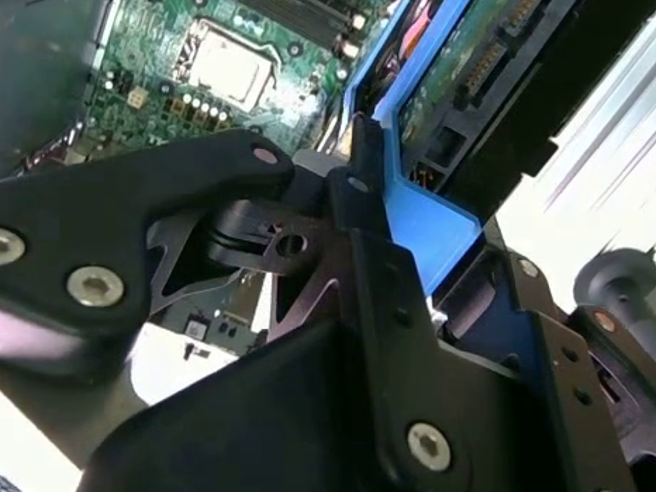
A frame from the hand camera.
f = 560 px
How far from the camera would you say the point at (252, 190) is? Give it in inches. -> about 4.0 inches
Estimate how far from the lens the point at (285, 242) is. Give it in inches. -> about 4.4 inches
Depth of the point at (231, 62) from the viewer? Give it in inches. -> about 16.2 inches
What's the range from the camera to the point at (414, 113)? Give it in inches. -> about 5.7 inches
Please verify whether the lens is less than 6 inches from the point at (287, 287). Answer yes or no. -> yes
Who's closer to the camera, the point at (299, 371) or the point at (555, 97)? -> the point at (299, 371)
